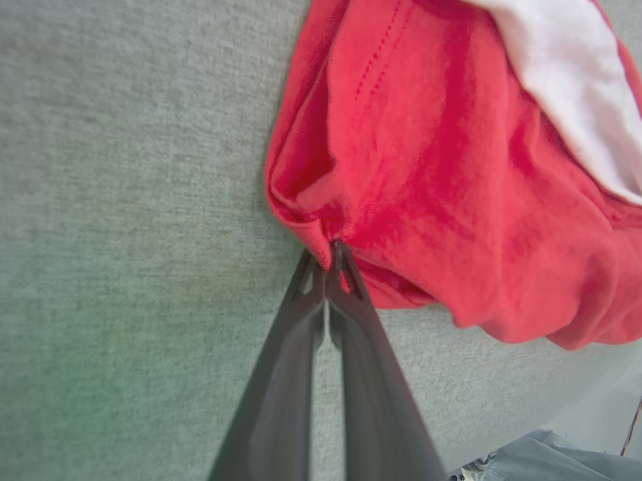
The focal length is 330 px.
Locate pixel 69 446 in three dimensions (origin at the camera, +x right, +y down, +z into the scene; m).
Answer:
(-0.071, 0.058, 0.089)

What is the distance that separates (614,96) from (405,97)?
9.7cm

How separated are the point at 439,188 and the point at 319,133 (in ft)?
0.154

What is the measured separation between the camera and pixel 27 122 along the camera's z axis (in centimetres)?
6.5

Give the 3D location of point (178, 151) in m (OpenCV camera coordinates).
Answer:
(-0.035, -0.022, 0.079)

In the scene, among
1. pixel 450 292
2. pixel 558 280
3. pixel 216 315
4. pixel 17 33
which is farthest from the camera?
pixel 558 280

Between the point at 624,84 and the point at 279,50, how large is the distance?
14.3 centimetres

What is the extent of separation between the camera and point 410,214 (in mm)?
112

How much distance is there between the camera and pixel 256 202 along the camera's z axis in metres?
0.091

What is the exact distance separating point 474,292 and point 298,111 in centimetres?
8.5

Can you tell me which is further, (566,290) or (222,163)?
(566,290)

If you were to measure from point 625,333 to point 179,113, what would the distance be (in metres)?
0.267

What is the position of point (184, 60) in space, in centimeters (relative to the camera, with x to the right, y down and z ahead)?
(-3.3, -4.3, 7.5)

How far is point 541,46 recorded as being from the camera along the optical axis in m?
0.112

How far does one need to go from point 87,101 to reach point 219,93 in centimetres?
2.9

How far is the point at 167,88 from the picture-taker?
7.5 cm

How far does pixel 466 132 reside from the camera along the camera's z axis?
10.9cm

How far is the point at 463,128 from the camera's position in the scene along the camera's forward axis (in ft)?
0.358

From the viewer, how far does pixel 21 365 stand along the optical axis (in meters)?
0.078

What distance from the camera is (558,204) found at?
0.446ft

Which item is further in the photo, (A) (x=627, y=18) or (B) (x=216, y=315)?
(A) (x=627, y=18)

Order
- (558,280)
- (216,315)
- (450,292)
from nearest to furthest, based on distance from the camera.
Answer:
(216,315)
(450,292)
(558,280)

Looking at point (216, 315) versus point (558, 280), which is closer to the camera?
point (216, 315)
